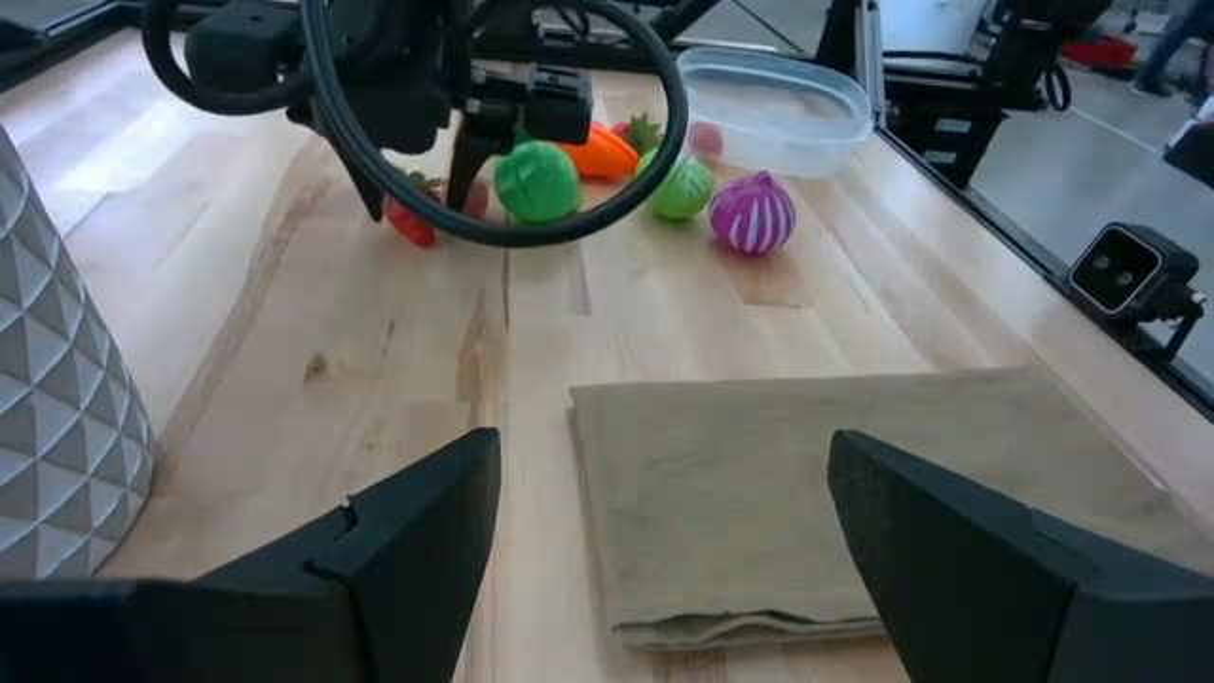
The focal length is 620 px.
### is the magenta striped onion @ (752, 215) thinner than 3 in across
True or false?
true

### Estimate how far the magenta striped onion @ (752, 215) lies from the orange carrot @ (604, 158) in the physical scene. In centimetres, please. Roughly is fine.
12 cm

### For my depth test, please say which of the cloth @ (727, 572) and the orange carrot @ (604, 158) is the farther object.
the orange carrot

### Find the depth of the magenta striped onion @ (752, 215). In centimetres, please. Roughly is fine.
36 cm

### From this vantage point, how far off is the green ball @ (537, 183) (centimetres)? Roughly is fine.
36 cm

